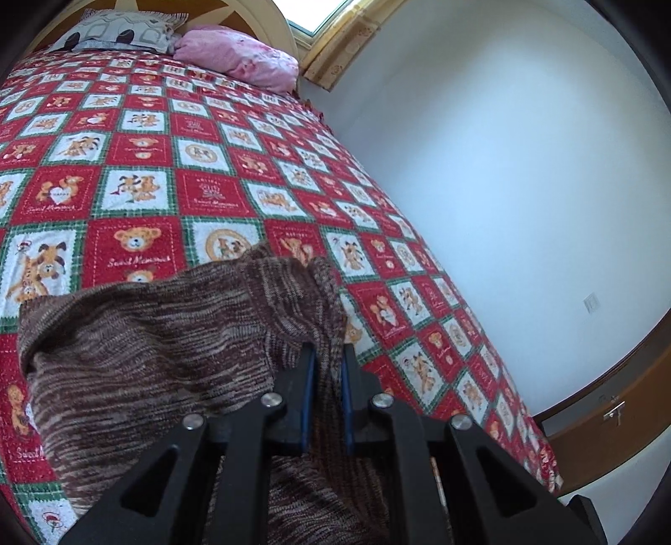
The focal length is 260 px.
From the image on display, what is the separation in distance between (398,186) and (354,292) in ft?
4.795

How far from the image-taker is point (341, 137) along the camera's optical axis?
1.804 meters

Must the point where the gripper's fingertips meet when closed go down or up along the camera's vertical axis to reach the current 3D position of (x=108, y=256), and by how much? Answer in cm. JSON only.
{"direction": "up", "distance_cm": 5.8}

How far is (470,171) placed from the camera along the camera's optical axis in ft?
3.903

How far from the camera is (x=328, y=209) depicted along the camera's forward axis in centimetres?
41.1

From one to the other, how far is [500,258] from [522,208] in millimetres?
304

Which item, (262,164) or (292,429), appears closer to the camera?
(292,429)

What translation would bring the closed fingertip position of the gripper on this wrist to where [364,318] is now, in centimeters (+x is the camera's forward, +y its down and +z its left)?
(16.7, 0.4, -4.3)

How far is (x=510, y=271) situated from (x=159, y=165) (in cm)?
141.8

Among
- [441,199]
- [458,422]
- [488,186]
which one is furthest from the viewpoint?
[441,199]

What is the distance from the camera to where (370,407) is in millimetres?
72

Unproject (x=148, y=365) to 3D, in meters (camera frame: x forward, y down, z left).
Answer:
(0.106, 0.042, 0.094)

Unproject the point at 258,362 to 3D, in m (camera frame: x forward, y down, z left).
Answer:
(0.141, 0.045, 0.040)

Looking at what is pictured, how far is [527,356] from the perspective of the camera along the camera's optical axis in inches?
38.82

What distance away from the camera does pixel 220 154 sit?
32.3 cm

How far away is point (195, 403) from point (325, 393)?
0.243ft

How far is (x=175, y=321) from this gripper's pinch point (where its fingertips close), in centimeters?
9.5

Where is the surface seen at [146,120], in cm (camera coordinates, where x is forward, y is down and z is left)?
(26.2, -26.0, 28.5)

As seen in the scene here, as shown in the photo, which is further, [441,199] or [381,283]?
[441,199]

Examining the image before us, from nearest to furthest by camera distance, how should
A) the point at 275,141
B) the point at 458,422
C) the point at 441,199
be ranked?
the point at 458,422
the point at 275,141
the point at 441,199

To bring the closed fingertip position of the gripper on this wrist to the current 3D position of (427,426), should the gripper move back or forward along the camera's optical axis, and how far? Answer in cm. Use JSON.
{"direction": "back", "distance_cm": 6.4}

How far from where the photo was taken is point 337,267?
0.331 metres

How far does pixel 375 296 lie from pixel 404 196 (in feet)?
4.527

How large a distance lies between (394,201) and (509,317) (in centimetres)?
100.9

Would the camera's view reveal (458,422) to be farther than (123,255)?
No

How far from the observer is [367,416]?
72 millimetres

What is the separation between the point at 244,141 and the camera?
0.394 meters
